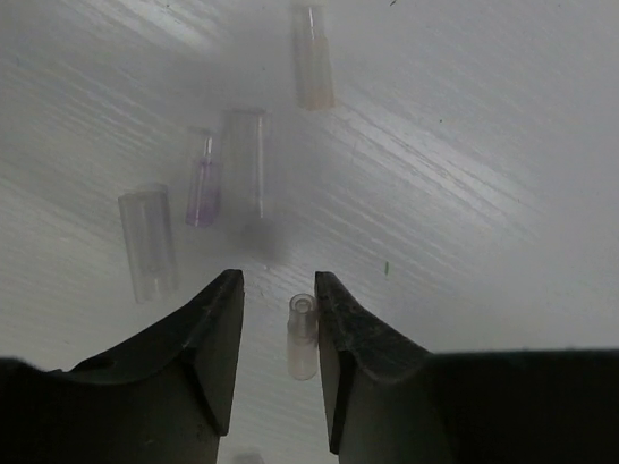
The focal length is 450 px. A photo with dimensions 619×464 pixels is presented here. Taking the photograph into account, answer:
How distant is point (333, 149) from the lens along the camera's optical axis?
16.4cm

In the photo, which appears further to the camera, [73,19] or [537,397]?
[73,19]

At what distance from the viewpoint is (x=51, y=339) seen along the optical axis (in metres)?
0.169

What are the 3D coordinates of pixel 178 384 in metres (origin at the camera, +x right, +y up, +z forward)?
(-0.020, -0.023, 0.065)

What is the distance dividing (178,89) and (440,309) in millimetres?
139

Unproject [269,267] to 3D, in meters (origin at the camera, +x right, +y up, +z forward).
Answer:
(-0.016, -0.014, 0.175)

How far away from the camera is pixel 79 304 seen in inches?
6.55

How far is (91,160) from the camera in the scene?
0.150 m

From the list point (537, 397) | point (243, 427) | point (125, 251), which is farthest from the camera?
point (243, 427)

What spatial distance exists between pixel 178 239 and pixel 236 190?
0.029 m

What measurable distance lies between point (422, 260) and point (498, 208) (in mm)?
38

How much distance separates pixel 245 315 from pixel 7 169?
10.0 cm

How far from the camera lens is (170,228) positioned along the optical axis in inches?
6.41

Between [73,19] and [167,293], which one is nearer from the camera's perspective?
[73,19]

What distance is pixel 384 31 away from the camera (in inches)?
6.02

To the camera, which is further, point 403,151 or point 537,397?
point 403,151

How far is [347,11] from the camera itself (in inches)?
5.86

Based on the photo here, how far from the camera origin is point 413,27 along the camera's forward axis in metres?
0.154

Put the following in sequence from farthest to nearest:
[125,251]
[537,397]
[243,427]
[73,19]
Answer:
[243,427], [125,251], [73,19], [537,397]

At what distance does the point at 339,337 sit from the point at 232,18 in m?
0.110

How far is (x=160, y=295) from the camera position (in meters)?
0.171

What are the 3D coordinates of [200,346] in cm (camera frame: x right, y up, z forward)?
(-2.1, -2.2, 8.3)

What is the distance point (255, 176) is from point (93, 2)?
2.95 inches
